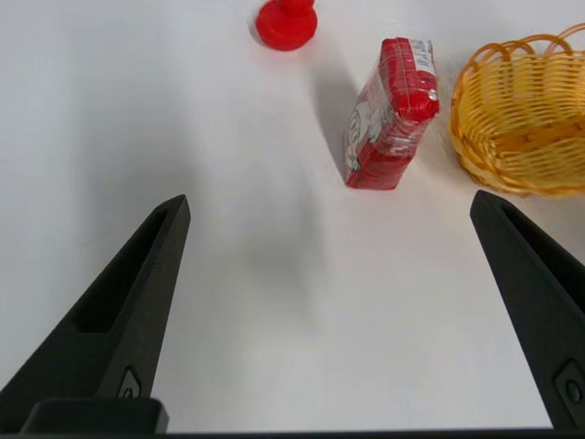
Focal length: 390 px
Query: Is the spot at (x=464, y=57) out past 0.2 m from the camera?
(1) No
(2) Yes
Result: 2
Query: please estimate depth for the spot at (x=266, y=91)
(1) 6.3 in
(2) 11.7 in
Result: 2
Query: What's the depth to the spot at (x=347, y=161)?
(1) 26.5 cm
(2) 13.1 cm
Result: 1
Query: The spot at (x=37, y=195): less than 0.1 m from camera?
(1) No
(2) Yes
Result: 1
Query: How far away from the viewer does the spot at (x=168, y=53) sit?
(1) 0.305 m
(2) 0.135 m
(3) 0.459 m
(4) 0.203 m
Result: 1
